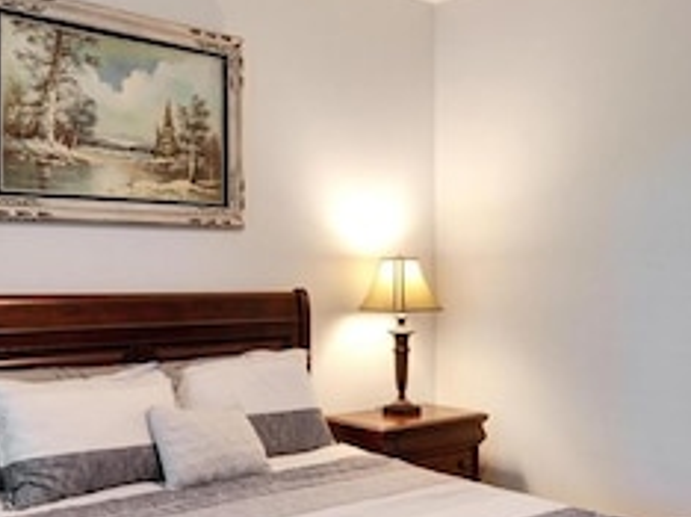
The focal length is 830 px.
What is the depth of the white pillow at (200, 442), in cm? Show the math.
Edge pixels: (155, 449), (265, 449)
Real span ≈ 35.4 cm
Apparent span = 265 - 155 = 110 px
Distance = focal length × real span / apparent span = 830 × 35.4 / 110 = 267.1 cm
